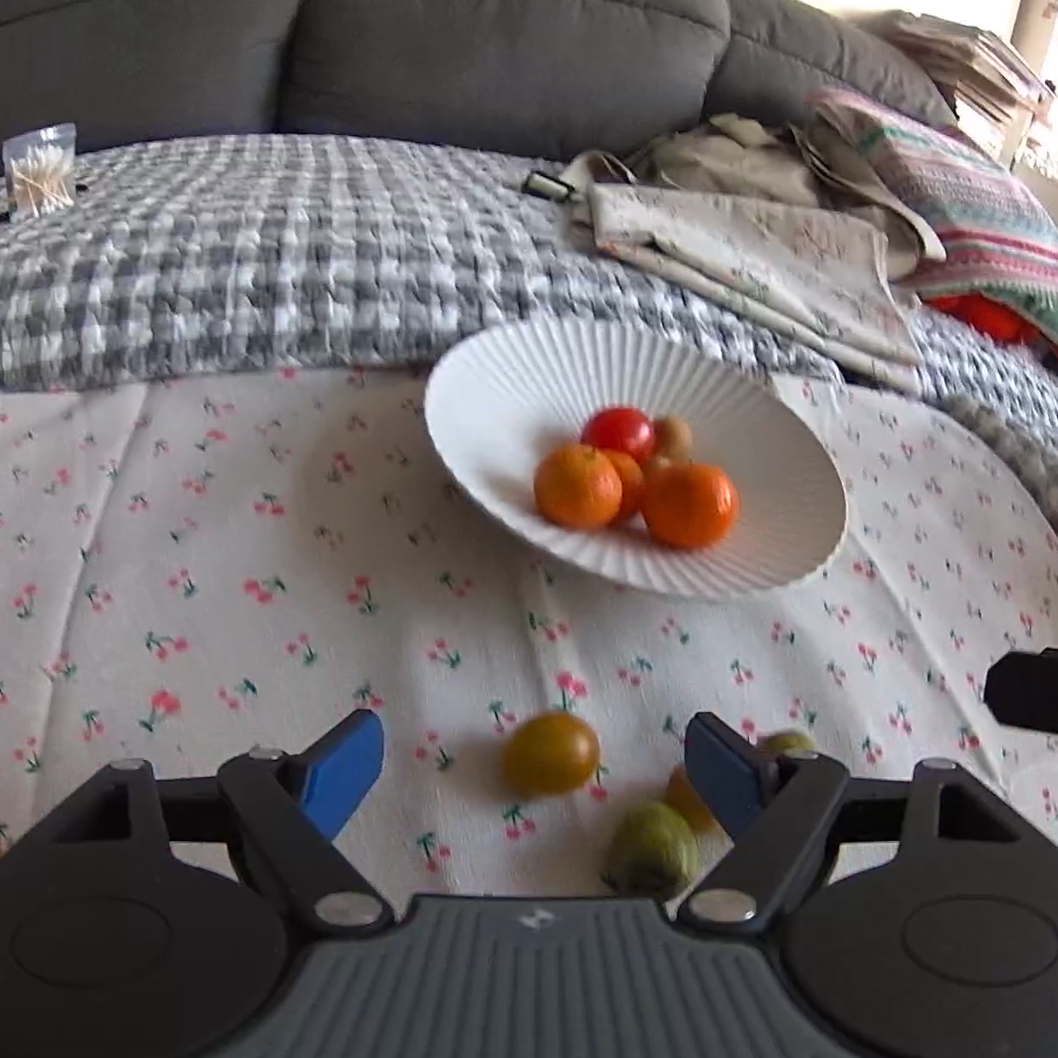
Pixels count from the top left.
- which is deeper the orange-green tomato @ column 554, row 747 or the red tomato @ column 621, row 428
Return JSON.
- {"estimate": "red tomato"}
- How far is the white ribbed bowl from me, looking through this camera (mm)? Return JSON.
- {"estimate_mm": 328}
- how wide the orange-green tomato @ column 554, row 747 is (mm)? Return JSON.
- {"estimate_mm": 31}
